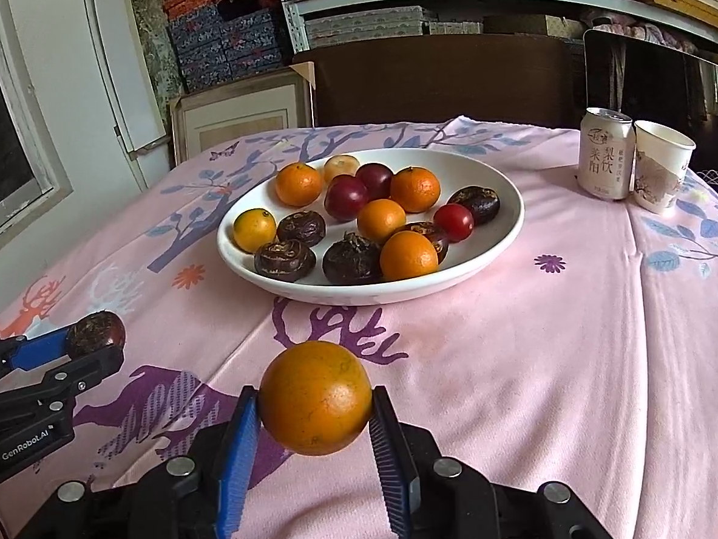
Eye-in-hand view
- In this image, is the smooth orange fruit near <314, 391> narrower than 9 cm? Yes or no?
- Yes
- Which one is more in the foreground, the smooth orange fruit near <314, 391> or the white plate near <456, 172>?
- The smooth orange fruit
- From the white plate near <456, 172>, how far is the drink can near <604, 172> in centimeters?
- 16.5 cm
